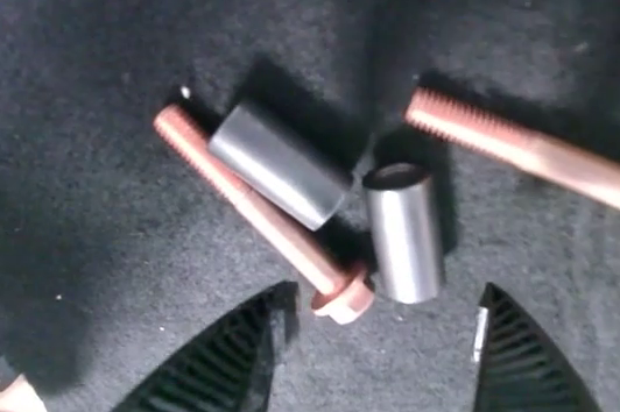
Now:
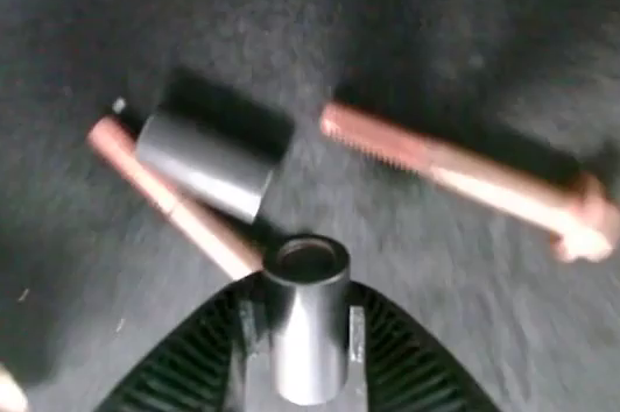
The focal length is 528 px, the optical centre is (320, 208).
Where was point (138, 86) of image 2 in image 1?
[205, 74]
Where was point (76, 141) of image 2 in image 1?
[132, 131]
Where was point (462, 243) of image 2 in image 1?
[540, 243]
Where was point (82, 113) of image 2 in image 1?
[141, 101]
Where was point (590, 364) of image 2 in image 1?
out of view
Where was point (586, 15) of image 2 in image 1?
out of view
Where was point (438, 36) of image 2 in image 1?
[542, 21]
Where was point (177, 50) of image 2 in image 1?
[253, 34]
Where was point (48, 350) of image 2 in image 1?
[82, 357]
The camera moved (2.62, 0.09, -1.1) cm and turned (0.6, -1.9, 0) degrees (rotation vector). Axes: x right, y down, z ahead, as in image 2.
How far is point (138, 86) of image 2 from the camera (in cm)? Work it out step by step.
Match in image 1: (205, 74)
Lens distortion: small
Without the rotation = (205, 74) rotated by (-0.6, 1.9, 0) degrees = (223, 81)
Shift in x = 223 - 138 = 85 px
Pixels from centre = 223 - 320 = -97 px
Depth = (focal length · move right - pixels from centre · move ahead) / shift = (528 · 2.62 - (-97) · (-1.1)) / 85 = (1383.36 - 106.7) / 85 = 1276.66 / 85 = 15.0 cm
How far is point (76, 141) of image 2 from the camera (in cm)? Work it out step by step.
Match in image 1: (132, 131)
Lens distortion: small
Without the rotation = (132, 131) rotated by (-0.6, 1.9, 0) degrees = (152, 137)
Shift in x = 152 - 76 = 76 px
Pixels from centre = 152 - 320 = -168 px
Depth = (focal length · move right - pixels from centre · move ahead) / shift = (528 · 2.62 - (-168) · (-1.1)) / 76 = (1383.36 - 184.8) / 76 = 1198.56 / 76 = 15.8 cm
